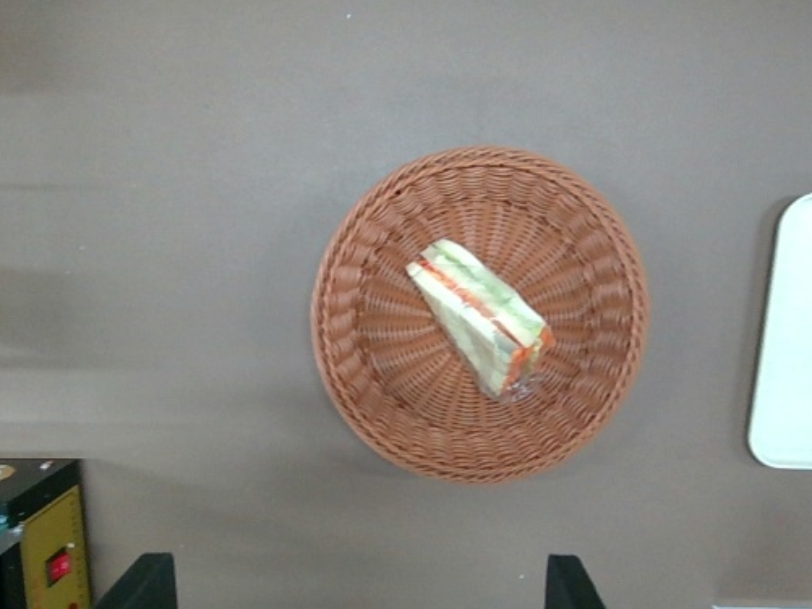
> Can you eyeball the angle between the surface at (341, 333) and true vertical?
approx. 29°
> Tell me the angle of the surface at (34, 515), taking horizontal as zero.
approx. 88°
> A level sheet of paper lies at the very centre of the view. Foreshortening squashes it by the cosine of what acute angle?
approx. 4°
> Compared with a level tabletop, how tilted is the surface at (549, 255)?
approx. 2°
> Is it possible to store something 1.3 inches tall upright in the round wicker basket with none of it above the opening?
yes
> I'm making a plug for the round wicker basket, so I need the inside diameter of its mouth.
approx. 10.8 inches
